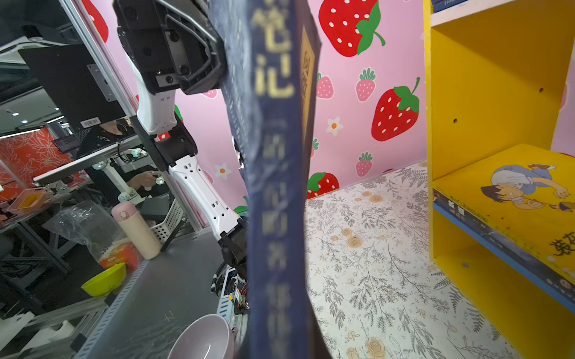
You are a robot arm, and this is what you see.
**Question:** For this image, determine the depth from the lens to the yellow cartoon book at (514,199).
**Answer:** 256 mm.

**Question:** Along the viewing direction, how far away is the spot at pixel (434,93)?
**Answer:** 284 mm.

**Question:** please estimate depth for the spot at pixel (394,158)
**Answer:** 788 mm.

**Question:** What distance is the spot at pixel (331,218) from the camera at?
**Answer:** 623 mm.

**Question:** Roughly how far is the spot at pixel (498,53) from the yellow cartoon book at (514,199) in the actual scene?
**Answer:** 183 mm.

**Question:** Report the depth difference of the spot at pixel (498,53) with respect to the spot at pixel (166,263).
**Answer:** -421 mm.

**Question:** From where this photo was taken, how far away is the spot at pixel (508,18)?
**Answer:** 256 mm.

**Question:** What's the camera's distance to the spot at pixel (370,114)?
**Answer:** 717 mm.

